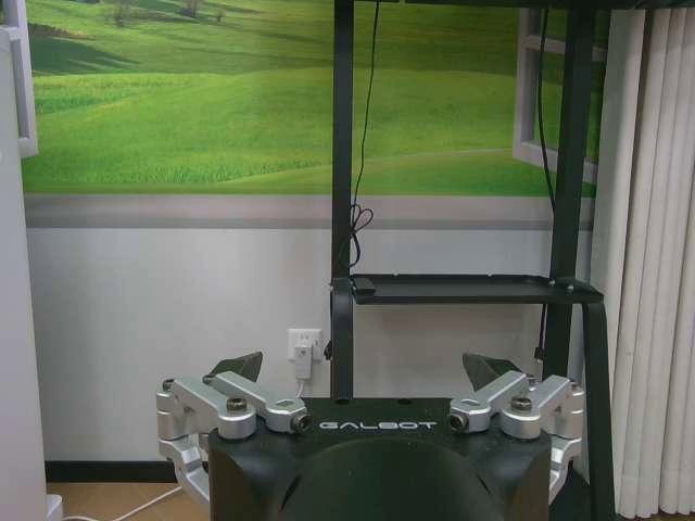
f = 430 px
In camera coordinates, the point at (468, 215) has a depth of 106.7 cm.
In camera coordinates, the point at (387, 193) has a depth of 105.8 cm.
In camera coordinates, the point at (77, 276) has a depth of 107.3 cm.
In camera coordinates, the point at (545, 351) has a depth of 101.9 cm.
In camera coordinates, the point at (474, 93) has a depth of 102.6 cm.
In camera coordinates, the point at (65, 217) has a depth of 105.2 cm.
